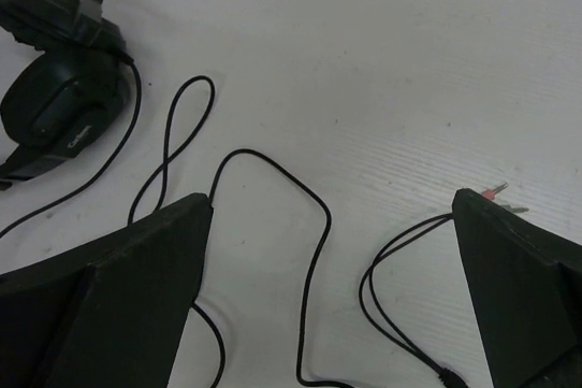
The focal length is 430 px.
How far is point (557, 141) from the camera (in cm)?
31.7
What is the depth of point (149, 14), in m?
0.372
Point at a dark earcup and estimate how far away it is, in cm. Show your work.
Position in the image: (70, 94)
Edges: (24, 145), (105, 54)
Apparent span = sqrt((105 - 24)^2 + (145 - 54)^2) = 122 px
True span: about 8.4 cm
Depth = focal length * true span / apparent span = 430 * 8.4 / 122 = 29.6 cm
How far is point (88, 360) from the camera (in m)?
0.079
